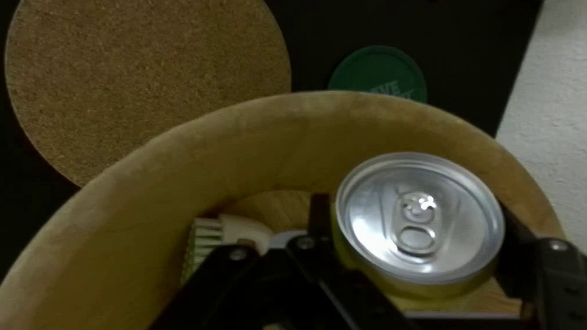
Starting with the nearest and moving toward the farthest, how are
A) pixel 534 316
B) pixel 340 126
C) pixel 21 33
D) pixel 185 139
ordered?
pixel 534 316 → pixel 185 139 → pixel 340 126 → pixel 21 33

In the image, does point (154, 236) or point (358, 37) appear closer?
point (154, 236)

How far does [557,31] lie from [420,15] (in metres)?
0.119

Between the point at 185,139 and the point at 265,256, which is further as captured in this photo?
the point at 185,139

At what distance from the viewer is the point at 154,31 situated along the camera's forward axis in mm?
297

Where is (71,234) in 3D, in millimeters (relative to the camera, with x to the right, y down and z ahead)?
(-84, 27, 169)

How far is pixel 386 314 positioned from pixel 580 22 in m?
0.350

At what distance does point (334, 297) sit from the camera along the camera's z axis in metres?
0.091

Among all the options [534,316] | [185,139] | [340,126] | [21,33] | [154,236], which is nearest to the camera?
[534,316]

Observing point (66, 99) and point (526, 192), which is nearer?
point (526, 192)

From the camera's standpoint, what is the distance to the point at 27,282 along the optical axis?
169 millimetres

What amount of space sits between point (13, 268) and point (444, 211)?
16.0 centimetres

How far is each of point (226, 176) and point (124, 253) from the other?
0.210 ft

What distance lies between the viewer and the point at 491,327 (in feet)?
0.291

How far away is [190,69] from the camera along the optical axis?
1.006 ft

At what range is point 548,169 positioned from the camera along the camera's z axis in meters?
0.319

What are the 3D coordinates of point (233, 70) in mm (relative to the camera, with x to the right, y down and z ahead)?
(-43, -69, 313)

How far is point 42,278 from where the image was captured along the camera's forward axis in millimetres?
171

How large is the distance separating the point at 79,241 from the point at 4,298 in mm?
33

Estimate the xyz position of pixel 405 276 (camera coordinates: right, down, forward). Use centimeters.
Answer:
(3.5, 3.4, 12.9)

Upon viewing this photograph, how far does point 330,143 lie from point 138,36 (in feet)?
0.537

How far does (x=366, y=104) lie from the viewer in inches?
7.29

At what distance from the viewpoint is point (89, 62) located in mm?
293
